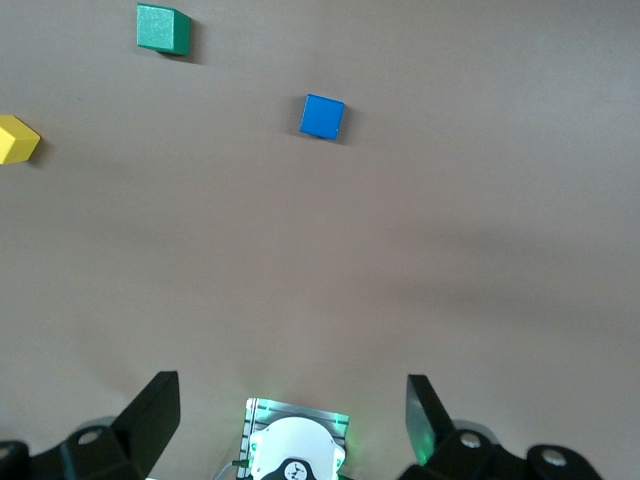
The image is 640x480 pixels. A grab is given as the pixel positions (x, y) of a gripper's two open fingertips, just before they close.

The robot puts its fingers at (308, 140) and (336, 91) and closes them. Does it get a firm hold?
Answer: Yes

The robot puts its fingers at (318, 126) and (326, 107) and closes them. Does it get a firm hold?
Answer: No

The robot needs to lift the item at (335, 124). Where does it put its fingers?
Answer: [[297, 110], [347, 123]]

